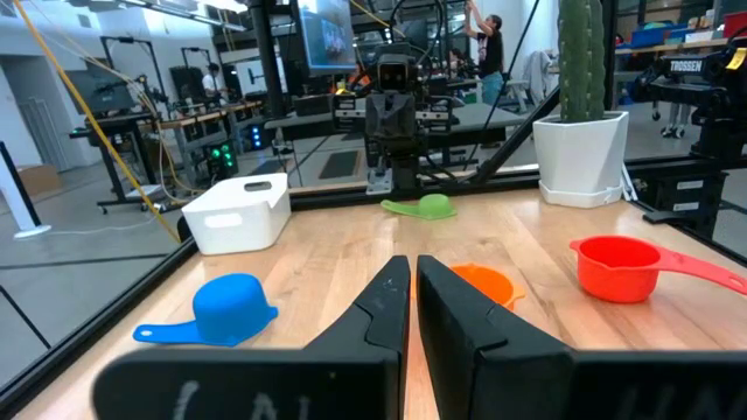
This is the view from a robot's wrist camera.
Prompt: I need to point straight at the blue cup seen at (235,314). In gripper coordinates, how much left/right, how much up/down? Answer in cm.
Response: Shift 15.6 cm left and 17.2 cm down.

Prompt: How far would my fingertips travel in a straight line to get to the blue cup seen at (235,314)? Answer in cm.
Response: Something like 32.7 cm.

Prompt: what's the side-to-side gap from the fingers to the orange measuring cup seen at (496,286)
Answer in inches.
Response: Maybe 3.9 in right.

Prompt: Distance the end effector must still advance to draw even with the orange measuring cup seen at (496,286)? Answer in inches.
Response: Something like 8.1 in.

